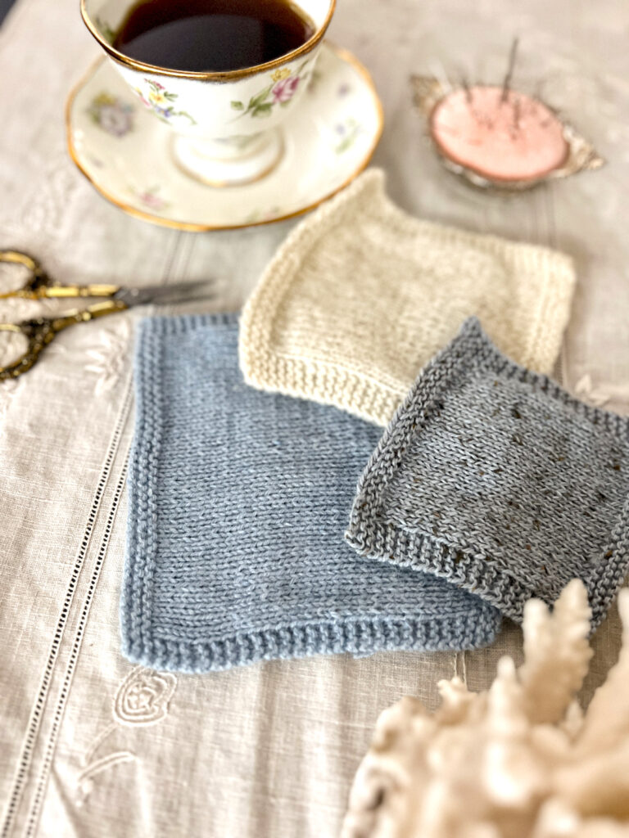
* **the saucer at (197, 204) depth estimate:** 39.1cm
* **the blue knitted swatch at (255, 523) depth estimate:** 32.7cm
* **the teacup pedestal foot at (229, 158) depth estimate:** 39.2cm
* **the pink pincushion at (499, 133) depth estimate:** 40.8cm
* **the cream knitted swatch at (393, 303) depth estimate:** 36.9cm
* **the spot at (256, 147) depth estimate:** 39.7cm
